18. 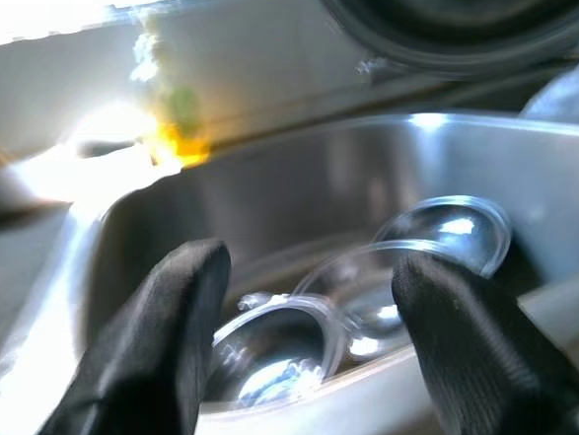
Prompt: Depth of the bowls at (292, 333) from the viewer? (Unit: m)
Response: 0.367 m

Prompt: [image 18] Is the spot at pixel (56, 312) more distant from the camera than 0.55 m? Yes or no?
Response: No

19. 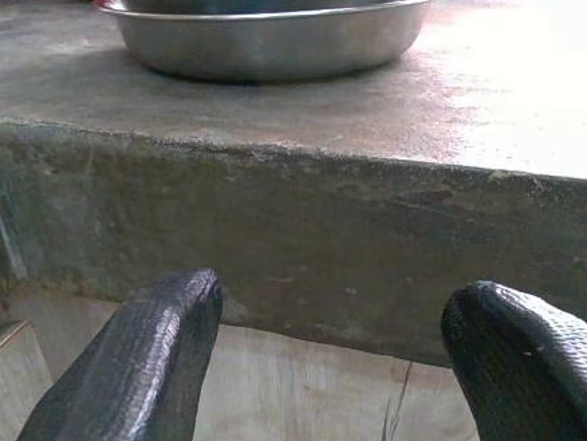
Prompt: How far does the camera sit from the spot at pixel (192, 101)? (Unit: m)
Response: 0.220 m

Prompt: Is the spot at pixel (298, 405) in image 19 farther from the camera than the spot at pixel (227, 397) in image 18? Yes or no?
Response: No

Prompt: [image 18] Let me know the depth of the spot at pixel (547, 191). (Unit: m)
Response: 0.414 m

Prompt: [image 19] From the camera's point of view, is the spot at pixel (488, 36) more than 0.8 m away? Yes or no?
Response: No

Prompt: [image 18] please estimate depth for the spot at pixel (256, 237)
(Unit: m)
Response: 0.586 m

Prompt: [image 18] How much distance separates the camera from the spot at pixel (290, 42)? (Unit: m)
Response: 0.607 m

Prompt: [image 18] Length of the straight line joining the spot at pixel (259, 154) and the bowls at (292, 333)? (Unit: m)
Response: 0.293 m

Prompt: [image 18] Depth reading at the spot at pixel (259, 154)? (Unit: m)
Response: 0.579 m

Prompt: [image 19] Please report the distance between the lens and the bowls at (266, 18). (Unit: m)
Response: 0.204 m

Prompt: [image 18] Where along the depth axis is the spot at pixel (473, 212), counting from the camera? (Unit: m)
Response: 0.500 m

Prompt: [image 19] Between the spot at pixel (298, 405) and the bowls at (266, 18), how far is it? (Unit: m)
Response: 0.173 m

